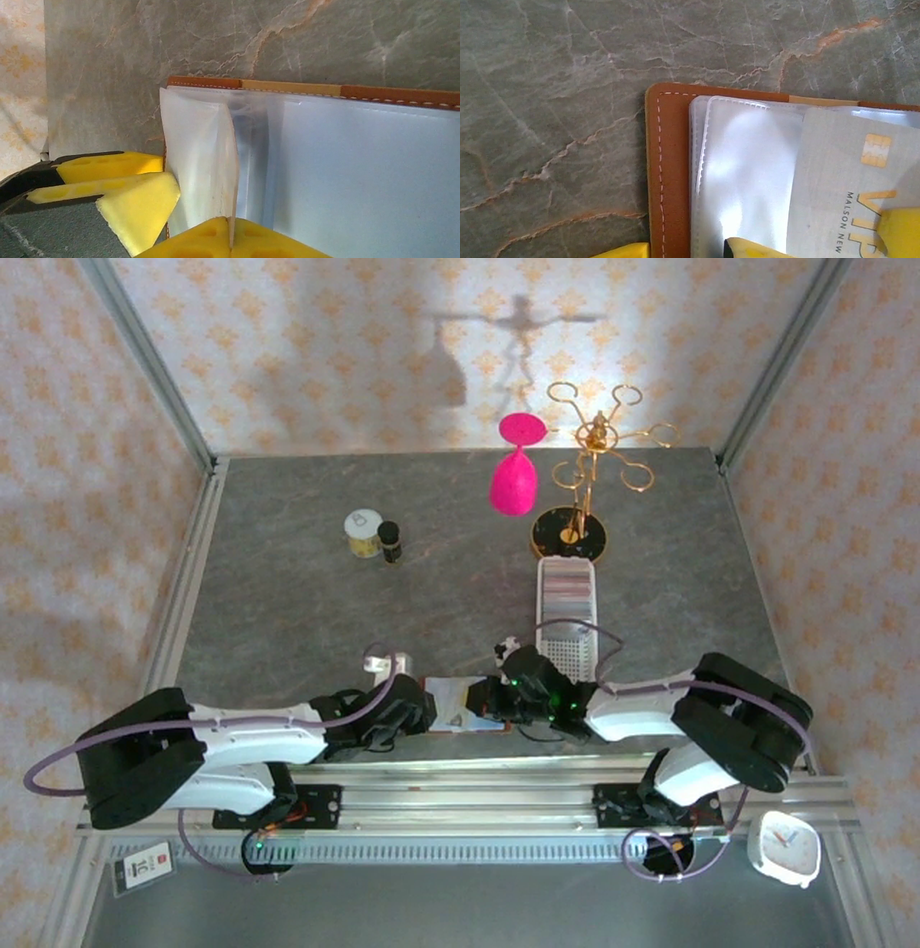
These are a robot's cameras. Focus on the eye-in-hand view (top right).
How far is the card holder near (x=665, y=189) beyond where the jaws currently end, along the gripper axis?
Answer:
0.6 cm in the pointing direction.
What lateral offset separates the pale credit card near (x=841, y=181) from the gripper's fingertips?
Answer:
Just about 5.4 cm to the right.
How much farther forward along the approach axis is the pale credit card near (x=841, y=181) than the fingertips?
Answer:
The pale credit card near (x=841, y=181) is 2.2 cm ahead.
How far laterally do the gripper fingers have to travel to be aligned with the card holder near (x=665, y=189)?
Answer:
Approximately 0.7 cm to the left.
